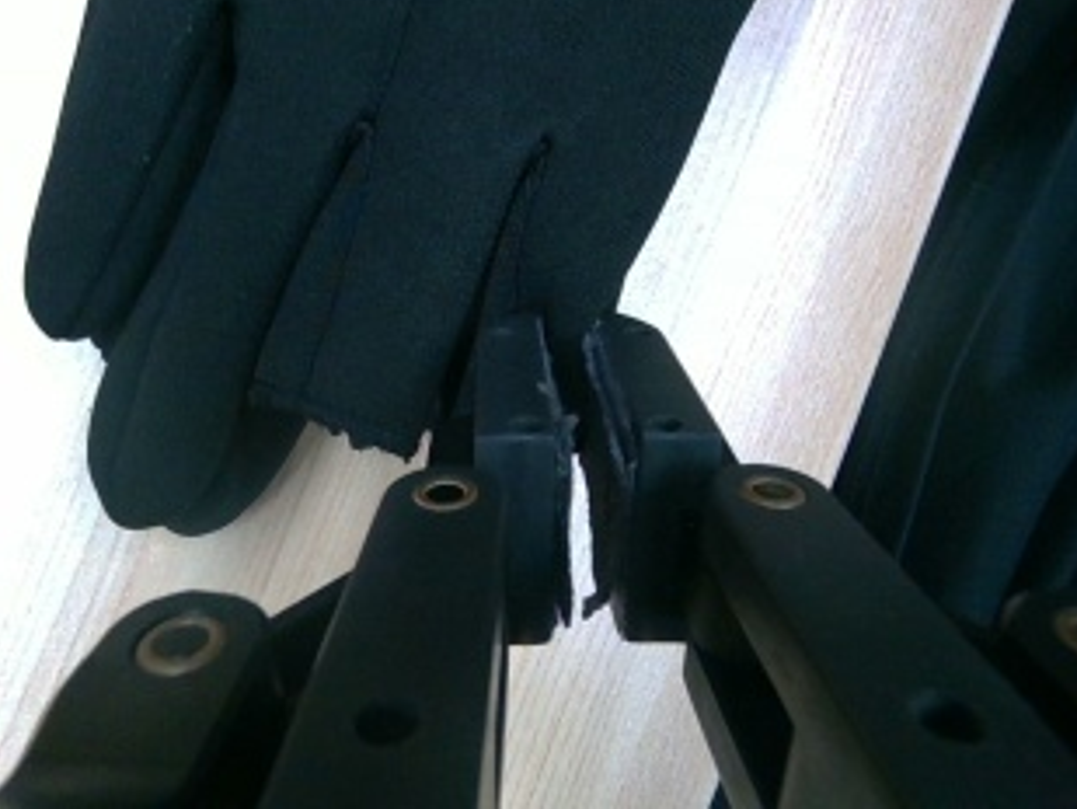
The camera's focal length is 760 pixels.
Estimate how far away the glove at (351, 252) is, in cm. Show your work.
Physical span ≈ 10.6 cm
Endpoints: (29, 252), (636, 252)
Span in the image = 636 - 29 = 607 px
Distance = focal length * physical span / span in the image = 760 * 10.6 / 607 = 13.3 cm
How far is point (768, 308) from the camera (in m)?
0.169
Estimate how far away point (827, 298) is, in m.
0.171
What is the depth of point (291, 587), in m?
0.155
